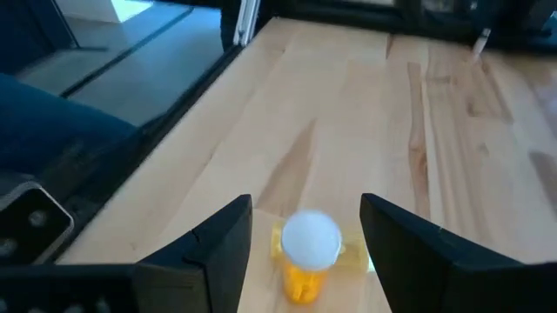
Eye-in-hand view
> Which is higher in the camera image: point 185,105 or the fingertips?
Point 185,105 is higher in the camera image.
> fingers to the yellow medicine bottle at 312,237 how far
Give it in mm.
The yellow medicine bottle at 312,237 is 21 mm away.
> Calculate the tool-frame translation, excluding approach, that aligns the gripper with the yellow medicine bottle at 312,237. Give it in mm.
Move 2 mm right and 20 mm down.
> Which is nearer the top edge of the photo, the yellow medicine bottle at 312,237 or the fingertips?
The fingertips are nearer the top of the photo than the yellow medicine bottle at 312,237.
